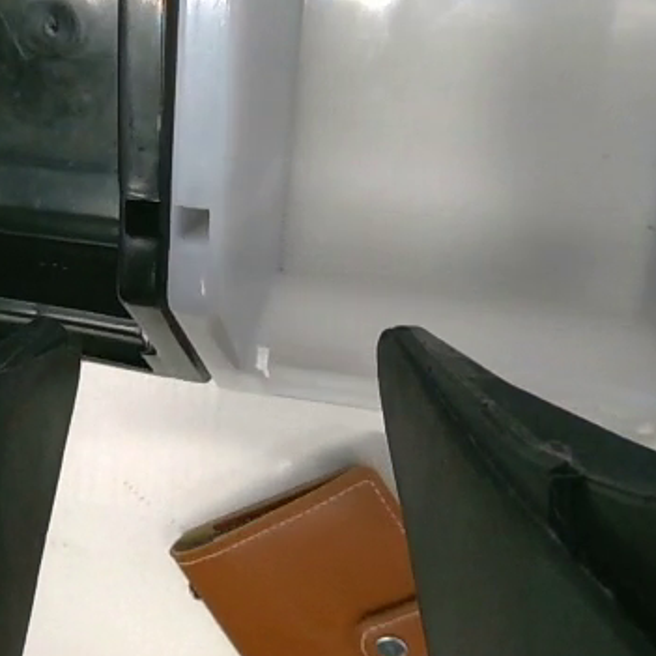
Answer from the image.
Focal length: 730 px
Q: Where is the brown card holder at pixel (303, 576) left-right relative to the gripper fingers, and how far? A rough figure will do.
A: 2cm to the right to line up with the brown card holder at pixel (303, 576).
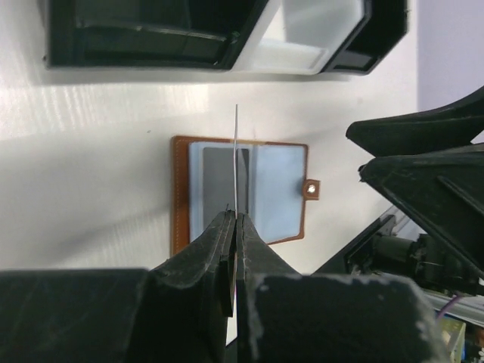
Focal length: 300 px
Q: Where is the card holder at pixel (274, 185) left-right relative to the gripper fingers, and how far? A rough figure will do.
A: 3cm to the right to line up with the card holder at pixel (274, 185).
